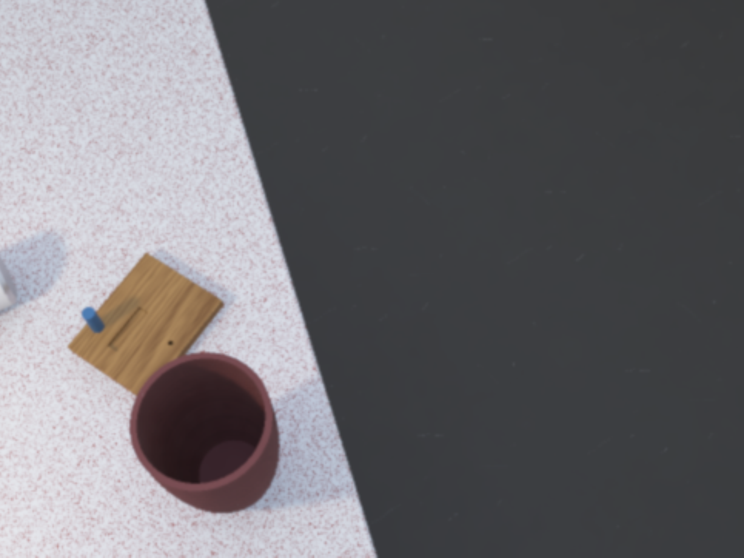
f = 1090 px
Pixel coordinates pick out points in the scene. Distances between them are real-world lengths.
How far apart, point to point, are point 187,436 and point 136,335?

Roughly 114 mm

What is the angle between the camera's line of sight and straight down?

Roughly 25 deg

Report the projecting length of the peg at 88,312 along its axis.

Roughly 29 mm

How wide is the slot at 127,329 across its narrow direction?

Roughly 10 mm

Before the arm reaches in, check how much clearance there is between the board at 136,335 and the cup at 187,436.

Roughly 59 mm

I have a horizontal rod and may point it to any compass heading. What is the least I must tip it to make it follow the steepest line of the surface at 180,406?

Roughly 84 deg

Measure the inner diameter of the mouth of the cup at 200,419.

Roughly 88 mm

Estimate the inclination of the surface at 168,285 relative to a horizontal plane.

Roughly 0 deg

